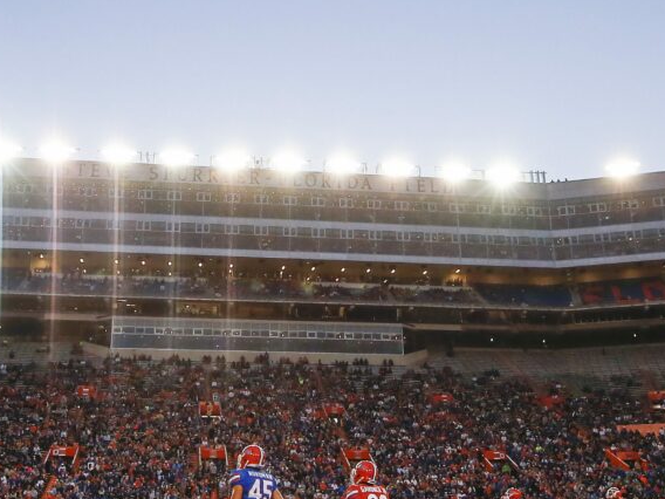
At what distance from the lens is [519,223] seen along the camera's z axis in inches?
2502

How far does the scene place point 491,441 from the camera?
4520 centimetres

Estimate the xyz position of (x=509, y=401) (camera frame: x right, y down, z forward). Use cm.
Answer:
(1128, 988, 5161)

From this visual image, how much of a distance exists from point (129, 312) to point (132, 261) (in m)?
3.91

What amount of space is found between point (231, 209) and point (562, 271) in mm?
26857

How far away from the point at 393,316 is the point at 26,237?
2886 centimetres

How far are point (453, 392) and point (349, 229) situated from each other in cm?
1522

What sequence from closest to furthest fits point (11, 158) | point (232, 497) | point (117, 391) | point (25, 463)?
1. point (232, 497)
2. point (25, 463)
3. point (117, 391)
4. point (11, 158)

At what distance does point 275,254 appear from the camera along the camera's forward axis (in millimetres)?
57664

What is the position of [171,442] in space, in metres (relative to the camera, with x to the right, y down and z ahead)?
(-8.60, 10.31, 39.80)

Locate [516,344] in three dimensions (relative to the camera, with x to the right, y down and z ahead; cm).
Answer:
(1462, 778, 6457)

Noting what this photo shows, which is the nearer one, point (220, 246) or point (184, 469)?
point (184, 469)

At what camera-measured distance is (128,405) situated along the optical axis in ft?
144

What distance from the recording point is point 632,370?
58.8 meters

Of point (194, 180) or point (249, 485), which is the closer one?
point (249, 485)

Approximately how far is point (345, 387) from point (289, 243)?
41.9 feet

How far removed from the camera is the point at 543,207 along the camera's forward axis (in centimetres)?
6442

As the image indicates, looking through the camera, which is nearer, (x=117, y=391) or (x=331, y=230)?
(x=117, y=391)

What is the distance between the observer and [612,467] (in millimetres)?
43751

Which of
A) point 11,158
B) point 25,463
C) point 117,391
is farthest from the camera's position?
point 11,158

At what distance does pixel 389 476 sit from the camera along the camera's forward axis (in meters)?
39.3

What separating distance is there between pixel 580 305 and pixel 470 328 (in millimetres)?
8219

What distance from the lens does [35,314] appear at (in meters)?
54.8
